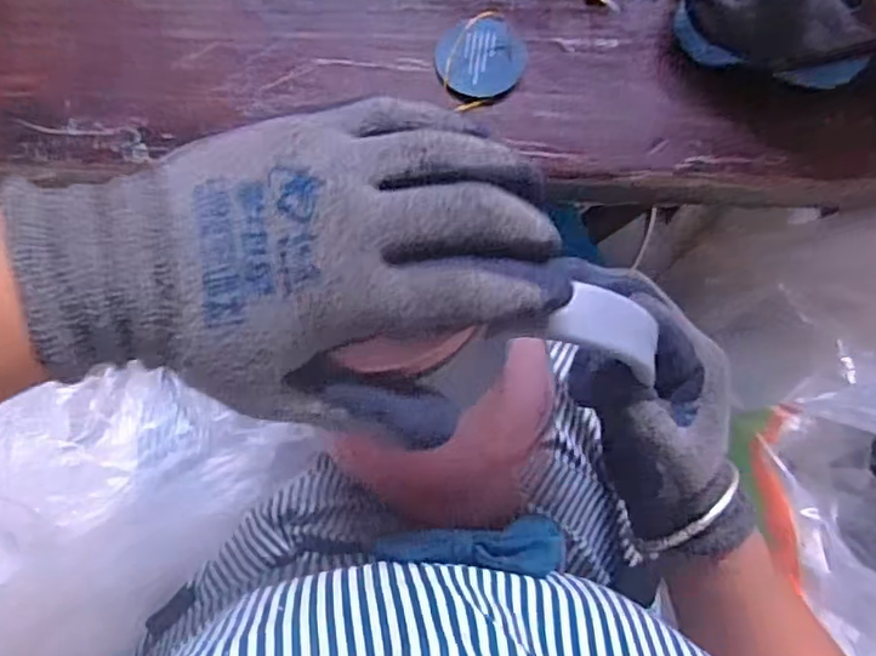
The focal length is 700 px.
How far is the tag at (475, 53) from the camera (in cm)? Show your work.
Endpoints: (434, 56), (527, 56)
Actual size ~ 5.7 cm
Apparent size = 527 - 434 = 93 px
Distance from the camera = focal length * actual size / apparent size = 700 * 5.7 / 93 = 42.9 cm
